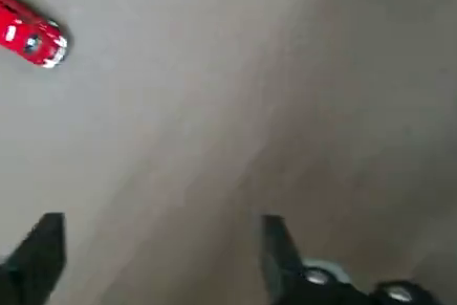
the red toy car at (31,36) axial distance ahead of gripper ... 10.0 in.
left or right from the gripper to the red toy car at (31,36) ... Left.
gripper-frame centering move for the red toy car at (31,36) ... 5.8 in left / 3.0 in up.
